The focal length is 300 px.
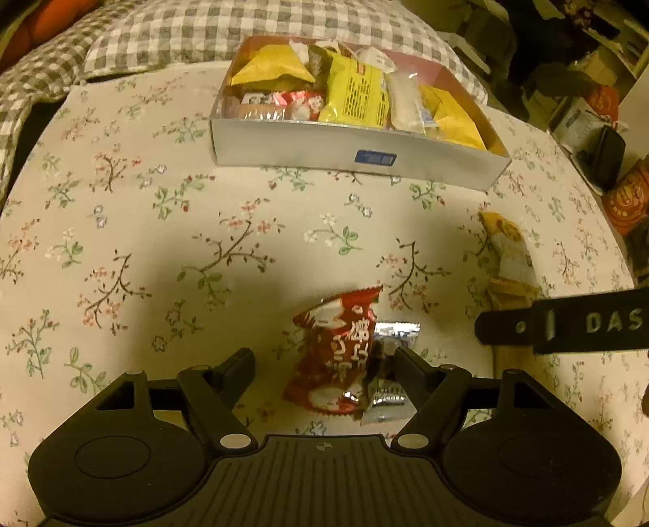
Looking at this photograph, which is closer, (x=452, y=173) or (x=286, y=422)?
(x=286, y=422)

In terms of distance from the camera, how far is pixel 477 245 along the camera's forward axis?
0.220 m

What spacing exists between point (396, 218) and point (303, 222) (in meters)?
0.071

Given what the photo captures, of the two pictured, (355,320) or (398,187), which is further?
(398,187)

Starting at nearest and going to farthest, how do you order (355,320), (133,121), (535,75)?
(355,320), (133,121), (535,75)

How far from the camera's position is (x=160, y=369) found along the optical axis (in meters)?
0.145

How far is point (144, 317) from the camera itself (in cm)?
15.5

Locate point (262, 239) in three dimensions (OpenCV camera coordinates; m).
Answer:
(-0.041, -0.026, 0.193)

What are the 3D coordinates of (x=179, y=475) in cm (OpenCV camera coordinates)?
(-2.9, 3.8, 4.6)

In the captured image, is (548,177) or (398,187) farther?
(548,177)

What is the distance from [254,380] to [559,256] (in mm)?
304

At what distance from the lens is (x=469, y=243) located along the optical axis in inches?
8.63

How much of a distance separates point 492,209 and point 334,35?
0.282m

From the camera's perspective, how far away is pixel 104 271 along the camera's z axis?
0.524 ft

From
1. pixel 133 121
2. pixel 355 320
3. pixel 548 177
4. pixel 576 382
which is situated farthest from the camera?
pixel 548 177

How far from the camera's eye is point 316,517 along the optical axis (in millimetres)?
40

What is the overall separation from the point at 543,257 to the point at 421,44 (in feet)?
1.042

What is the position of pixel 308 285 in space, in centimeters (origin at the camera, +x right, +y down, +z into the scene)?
(-1.0, 0.3, 18.5)

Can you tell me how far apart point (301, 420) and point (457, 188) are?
0.744 feet

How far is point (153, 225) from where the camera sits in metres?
0.181

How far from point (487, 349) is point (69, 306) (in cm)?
28.1

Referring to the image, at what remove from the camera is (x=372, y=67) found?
198 millimetres

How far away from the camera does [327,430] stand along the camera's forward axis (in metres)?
0.149
